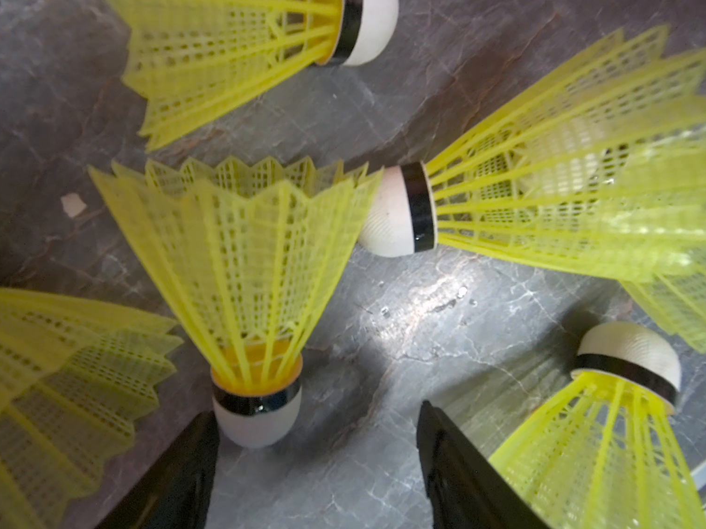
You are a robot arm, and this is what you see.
<question>How far do you have to raise or lower the gripper, in its own frame, to point straight at the shuttlecock at (x=16, y=379)? Answer in millimetres. Number only. Use signs: + is down.</question>
<answer>-43</answer>
<question>In this wrist-cam shot, is the shuttlecock at (x=16, y=379) right of the fingers? True or false?</question>
<answer>false</answer>
